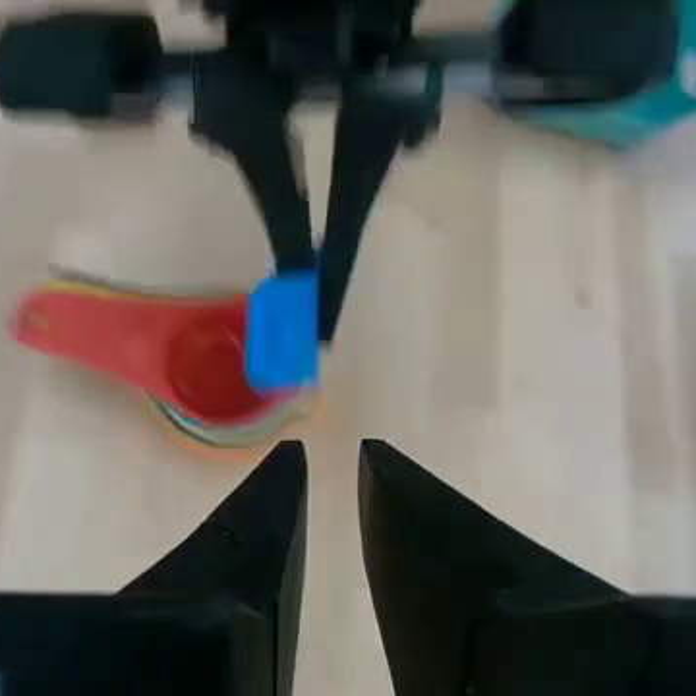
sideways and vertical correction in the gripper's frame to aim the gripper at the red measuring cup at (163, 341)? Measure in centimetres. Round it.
left: 6 cm, down: 4 cm

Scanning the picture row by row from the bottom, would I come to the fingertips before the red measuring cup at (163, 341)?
yes

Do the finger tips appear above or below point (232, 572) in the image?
above

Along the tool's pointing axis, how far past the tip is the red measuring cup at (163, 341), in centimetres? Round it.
around 18 cm

